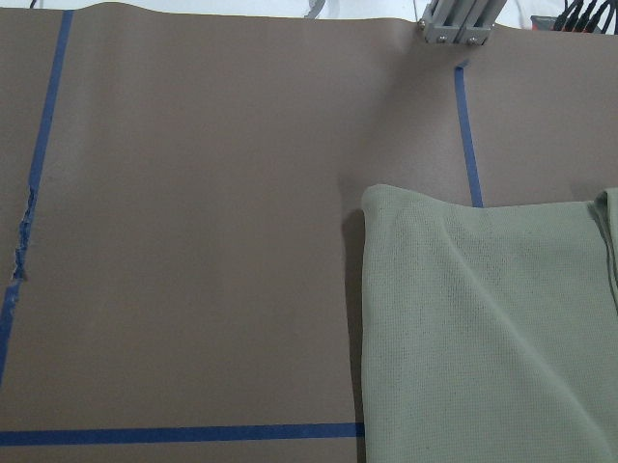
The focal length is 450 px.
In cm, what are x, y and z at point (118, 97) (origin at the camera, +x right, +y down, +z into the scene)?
(-18.1, -12.9, 42.4)

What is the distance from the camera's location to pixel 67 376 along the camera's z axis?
1.115 ft

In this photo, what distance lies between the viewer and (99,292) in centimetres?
36.3

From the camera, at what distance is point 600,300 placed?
39.5cm

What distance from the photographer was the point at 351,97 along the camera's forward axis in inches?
17.54

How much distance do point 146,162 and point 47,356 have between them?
0.584 ft

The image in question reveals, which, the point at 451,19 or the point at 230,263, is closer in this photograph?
the point at 230,263

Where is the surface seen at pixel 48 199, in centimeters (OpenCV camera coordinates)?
(-22.4, -3.0, 38.6)

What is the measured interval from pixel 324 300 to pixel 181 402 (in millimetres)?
137

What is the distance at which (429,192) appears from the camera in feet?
1.377

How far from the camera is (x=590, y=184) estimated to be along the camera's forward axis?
0.435 meters

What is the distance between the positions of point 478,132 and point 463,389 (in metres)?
0.244

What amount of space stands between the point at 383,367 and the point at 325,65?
29.8 centimetres

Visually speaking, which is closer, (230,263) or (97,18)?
(230,263)

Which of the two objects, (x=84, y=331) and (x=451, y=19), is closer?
(x=84, y=331)

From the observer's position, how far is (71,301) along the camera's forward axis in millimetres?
359

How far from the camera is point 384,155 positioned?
16.83 inches

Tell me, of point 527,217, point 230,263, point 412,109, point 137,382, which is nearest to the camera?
point 137,382

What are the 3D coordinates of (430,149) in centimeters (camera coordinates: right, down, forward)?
(11.7, -8.1, 43.4)

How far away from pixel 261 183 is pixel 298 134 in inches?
2.48

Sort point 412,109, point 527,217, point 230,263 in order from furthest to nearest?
point 412,109 → point 527,217 → point 230,263

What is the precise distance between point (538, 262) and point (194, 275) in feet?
0.991

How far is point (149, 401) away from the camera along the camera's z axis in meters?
0.339
